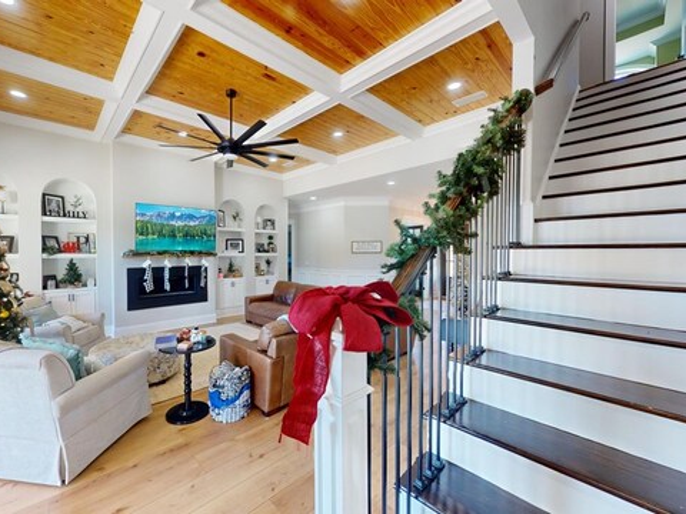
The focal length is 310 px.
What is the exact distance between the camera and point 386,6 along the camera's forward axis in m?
2.46

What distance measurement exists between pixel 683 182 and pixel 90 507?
385 cm

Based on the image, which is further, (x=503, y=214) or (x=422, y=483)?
(x=503, y=214)

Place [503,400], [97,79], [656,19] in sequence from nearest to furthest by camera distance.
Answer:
[503,400] → [97,79] → [656,19]

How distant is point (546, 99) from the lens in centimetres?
289

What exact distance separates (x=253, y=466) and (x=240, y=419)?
567 mm

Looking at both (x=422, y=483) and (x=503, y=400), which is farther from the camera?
(x=503, y=400)

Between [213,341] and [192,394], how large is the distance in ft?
2.16

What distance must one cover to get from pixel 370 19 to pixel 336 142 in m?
2.79

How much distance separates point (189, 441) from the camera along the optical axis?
7.08 ft

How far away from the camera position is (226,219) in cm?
665

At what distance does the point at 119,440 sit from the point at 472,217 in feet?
9.08

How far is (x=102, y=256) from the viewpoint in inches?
178

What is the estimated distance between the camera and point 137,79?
9.53 feet

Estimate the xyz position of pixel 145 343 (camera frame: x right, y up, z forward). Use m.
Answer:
(-2.93, -1.27, 4.19)

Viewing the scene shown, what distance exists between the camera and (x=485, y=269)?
1.93 metres

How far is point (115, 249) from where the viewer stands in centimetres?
460

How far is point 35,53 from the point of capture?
101 inches

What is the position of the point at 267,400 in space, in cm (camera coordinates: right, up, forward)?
(-65, -120, 253)

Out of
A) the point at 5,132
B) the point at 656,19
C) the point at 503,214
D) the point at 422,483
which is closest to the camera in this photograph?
the point at 422,483

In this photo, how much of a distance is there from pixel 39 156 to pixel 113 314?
2.55m

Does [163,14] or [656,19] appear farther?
[656,19]

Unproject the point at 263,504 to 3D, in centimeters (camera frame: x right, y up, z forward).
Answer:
(-46, -139, 169)
